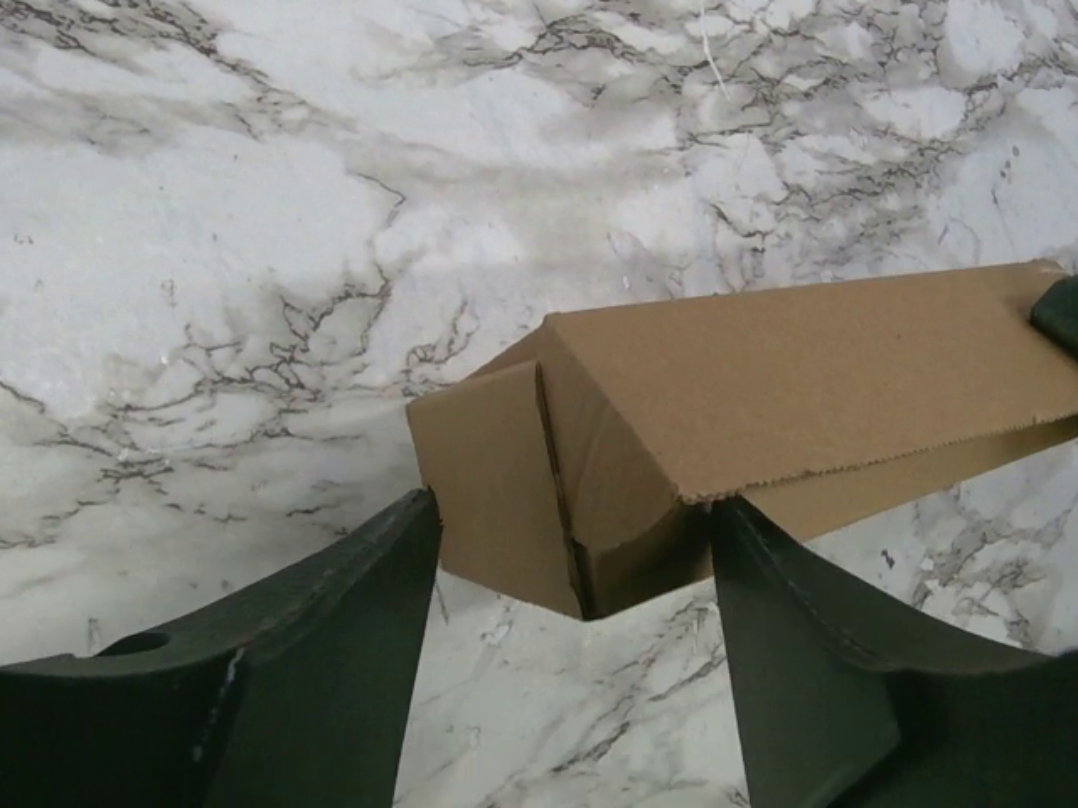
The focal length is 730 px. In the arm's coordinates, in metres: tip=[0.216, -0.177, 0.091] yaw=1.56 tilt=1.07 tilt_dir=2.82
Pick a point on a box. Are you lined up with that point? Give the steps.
Box: at (822, 399)
Where the gripper would land, going straight down: (572, 504)
Offset right in the picture: about 0.039 m
Offset up in the picture: about 0.020 m
Picture right, in the arm's axes = (cos(yaw), sin(yaw)) = (cos(1.56), sin(1.56)) = (0.011, 1.000)
Picture up, in the arm's axes = (-sin(yaw), cos(yaw)) = (-1.000, 0.011)
Move = offset right * picture right + offset up * picture up = 0.039 * (0.011, 1.000) + 0.020 * (-1.000, 0.011) = (-0.020, 0.039) m
Goal = tip + move = (0.216, -0.177) + (-0.020, 0.039) = (0.196, -0.138) m
Distance to move = sqrt((-0.020)^2 + 0.039^2) = 0.044 m
Lined up (within 0.02 m)? 0.044 >= 0.02, so no
